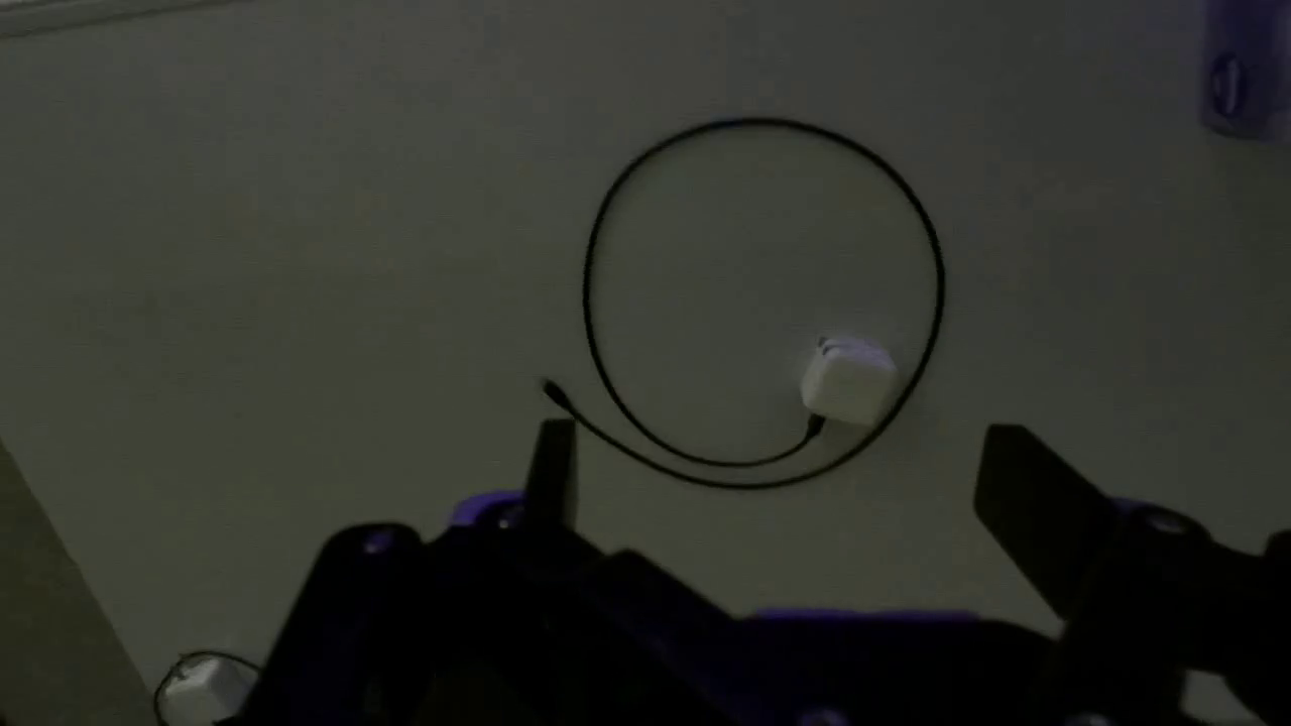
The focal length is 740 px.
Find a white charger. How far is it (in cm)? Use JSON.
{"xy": [849, 383], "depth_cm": 44.1}
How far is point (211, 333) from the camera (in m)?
0.478
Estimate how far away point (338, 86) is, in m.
0.404
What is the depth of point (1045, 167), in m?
0.400
